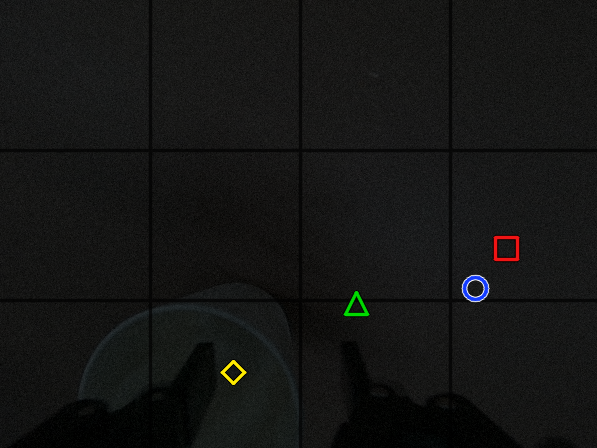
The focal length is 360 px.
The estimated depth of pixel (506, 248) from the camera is 190 millimeters.
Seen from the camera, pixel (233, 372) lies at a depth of 192 millimeters.
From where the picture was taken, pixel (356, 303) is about 195 millimeters away.
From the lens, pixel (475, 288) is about 192 millimeters away.
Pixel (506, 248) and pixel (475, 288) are 27 millimeters apart.
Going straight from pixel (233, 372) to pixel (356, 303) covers 76 millimeters.
